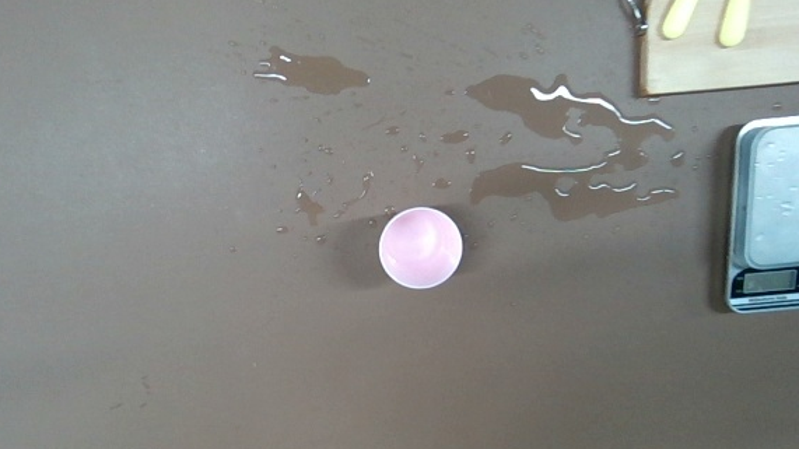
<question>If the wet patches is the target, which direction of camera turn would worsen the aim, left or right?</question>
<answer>left</answer>
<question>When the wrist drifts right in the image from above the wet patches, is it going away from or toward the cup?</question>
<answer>away from</answer>
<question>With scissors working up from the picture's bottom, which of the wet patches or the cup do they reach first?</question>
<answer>the cup</answer>
